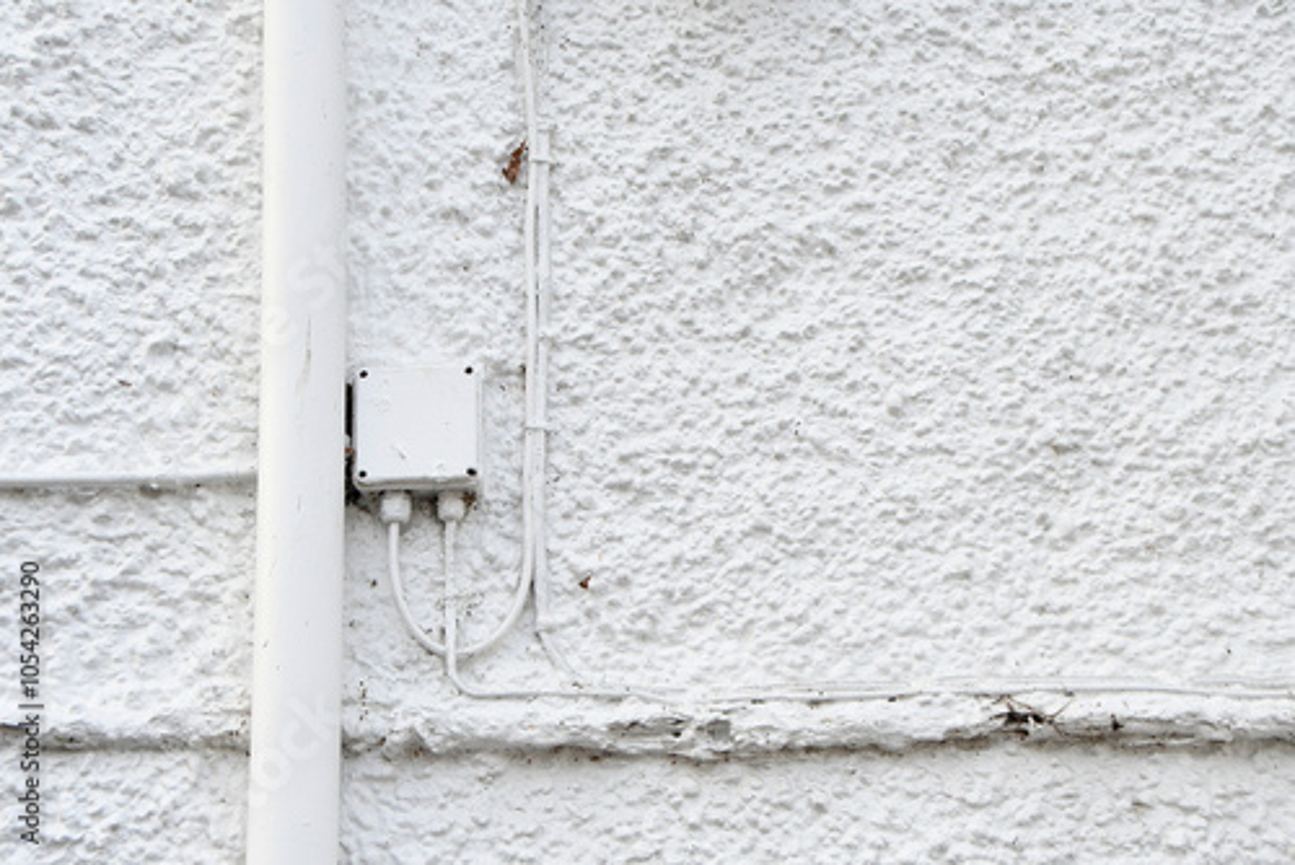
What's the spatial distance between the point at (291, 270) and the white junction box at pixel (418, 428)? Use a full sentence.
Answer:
The vector from the point at (291, 270) to the white junction box at pixel (418, 428) has a length of 0.14 m.
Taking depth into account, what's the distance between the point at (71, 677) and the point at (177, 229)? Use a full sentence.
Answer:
The real-world distance between the point at (71, 677) and the point at (177, 229) is approximately 0.32 m.
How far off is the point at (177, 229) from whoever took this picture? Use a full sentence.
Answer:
The distance between the lens and the point at (177, 229) is 1.53 m.
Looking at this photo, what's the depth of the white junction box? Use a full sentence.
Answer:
The camera depth at the white junction box is 1.50 m.
